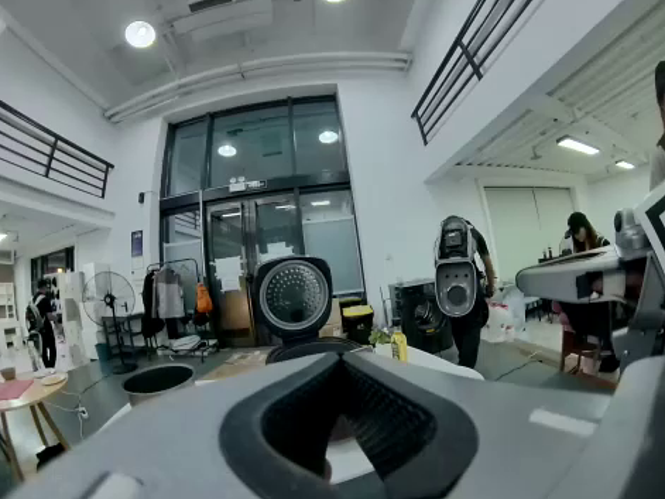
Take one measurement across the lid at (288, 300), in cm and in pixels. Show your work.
True size ≈ 25.5 cm
Endpoints: (255, 305), (332, 294)
Size in pixels = √((332 - 255)² + (305 - 294)²) = 78 px
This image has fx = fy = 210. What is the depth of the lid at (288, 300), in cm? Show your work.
Distance from the camera = focal length · true size / size in pixels = 210 · 25.5 / 78 = 68.7 cm
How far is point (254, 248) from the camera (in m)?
3.274
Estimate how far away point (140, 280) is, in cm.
279.2
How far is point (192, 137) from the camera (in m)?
3.443
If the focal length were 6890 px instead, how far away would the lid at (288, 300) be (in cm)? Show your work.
Distance from the camera = focal length · true size / size in pixels = 6890 · 25.5 / 78 = 2252.5 cm
